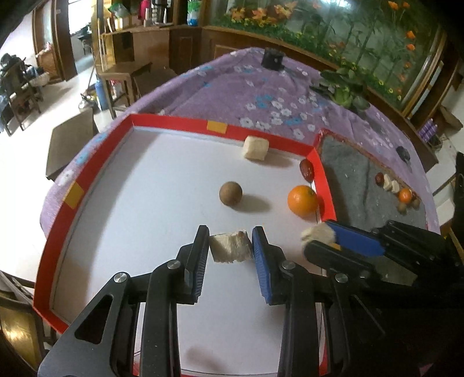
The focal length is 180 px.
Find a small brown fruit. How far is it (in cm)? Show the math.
Pixel: (231, 192)
Endpoints: (227, 205), (233, 181)
Size in the image = √((233 - 227)² + (205 - 181)²) = 25 px
Actual size ≈ 2.2 cm
Distance = focal length · actual size / size in the image = 180 · 2.2 / 25 = 15.8 cm
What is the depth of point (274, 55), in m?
0.399
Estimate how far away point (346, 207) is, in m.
0.203
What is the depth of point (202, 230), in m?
0.110
